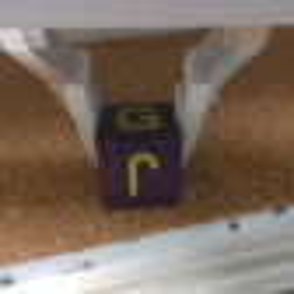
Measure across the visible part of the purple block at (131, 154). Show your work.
Physical size ≈ 3.5 cm
Opposite edges: (99, 154), (180, 154)
Apparent size = 180 - 99 = 81 px
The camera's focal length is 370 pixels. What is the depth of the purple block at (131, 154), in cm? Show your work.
Depth = focal length × physical size / apparent size = 370 × 3.5 / 81 = 16.0 cm
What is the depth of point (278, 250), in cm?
15.9
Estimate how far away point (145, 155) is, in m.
0.16
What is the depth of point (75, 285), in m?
0.15
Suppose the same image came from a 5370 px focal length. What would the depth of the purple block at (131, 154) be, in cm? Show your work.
Depth = focal length × physical size / apparent size = 5370 × 3.5 / 81 = 232.0 cm
